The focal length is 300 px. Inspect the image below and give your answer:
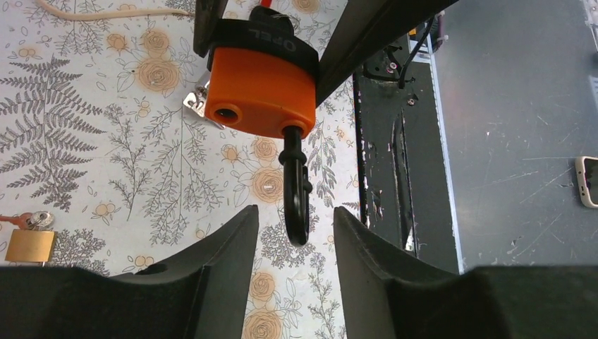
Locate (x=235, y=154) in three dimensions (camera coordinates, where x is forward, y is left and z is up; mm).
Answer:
(333, 72, 20)

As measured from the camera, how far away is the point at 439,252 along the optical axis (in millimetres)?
370

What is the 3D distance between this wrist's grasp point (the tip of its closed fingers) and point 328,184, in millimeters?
209

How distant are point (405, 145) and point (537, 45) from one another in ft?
1.166

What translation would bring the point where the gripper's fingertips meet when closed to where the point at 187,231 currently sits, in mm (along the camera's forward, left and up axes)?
(152, 110, -40)

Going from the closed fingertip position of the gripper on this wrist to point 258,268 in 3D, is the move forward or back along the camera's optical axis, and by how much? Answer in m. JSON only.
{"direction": "forward", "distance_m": 0.162}

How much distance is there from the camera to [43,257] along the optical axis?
0.838 feet

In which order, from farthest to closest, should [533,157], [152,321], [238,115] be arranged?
[533,157] → [238,115] → [152,321]

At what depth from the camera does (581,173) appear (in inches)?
18.25

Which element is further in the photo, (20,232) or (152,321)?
(20,232)

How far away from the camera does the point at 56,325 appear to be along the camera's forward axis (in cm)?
3.1

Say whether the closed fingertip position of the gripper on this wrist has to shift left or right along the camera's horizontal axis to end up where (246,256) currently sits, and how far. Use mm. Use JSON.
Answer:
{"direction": "left", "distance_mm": 19}

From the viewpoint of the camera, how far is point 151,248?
0.947 ft

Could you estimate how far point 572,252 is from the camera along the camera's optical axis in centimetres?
42.9

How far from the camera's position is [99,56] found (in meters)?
0.318

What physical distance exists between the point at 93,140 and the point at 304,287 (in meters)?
0.260

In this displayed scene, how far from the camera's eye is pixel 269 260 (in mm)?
316

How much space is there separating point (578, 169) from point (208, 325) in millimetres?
607

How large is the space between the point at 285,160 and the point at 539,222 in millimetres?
473

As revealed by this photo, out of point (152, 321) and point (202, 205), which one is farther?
point (202, 205)

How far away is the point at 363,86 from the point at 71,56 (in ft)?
1.092

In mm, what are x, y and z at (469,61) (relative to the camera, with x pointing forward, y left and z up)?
(465, -262, 173)

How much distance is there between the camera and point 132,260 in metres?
0.282

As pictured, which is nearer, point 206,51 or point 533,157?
point 206,51

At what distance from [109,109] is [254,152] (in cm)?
15.4

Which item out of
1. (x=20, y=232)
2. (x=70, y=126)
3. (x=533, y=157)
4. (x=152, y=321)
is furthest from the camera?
(x=533, y=157)

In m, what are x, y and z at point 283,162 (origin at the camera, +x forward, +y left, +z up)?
(0.114, 0.007, 0.004)
